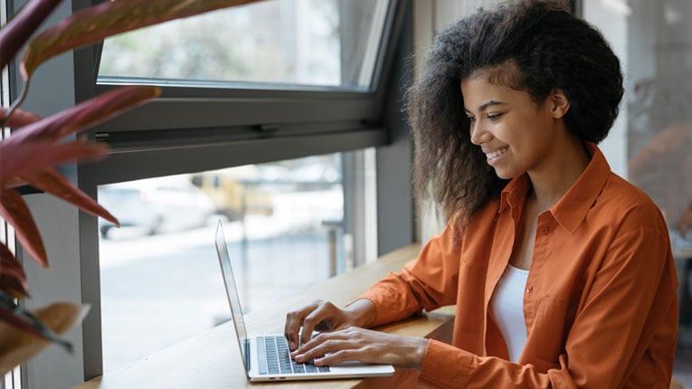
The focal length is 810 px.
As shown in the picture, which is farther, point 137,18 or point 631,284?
point 631,284

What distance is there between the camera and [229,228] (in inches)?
149

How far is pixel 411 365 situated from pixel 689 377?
2.65m

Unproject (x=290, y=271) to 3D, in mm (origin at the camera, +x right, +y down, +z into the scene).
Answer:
(-256, 359, 3738)

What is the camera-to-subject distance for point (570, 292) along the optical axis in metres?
1.64

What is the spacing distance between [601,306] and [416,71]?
1.35 meters

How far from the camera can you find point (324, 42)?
300 cm

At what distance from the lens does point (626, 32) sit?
3.71 m

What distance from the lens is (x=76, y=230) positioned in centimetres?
156

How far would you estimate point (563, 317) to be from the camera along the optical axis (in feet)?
5.41

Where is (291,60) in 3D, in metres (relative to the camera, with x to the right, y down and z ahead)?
(-0.21, -0.52, 3.13)

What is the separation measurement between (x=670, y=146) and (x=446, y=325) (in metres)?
2.16

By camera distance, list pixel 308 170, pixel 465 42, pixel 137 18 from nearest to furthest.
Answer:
pixel 137 18 → pixel 465 42 → pixel 308 170

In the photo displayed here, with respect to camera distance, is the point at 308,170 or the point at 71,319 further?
the point at 308,170

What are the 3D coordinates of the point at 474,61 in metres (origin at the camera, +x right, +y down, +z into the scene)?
(0.28, -0.29, 1.78)

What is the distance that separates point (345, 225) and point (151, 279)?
1059mm

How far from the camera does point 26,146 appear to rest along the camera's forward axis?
0.67 metres

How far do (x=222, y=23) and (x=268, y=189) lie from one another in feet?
2.71

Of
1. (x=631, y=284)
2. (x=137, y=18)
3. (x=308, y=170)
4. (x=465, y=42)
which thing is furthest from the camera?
(x=308, y=170)

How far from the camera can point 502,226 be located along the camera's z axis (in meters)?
1.93

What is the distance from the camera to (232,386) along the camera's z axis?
59.4 inches

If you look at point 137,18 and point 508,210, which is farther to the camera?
point 508,210

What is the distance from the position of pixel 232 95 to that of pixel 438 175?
580 mm
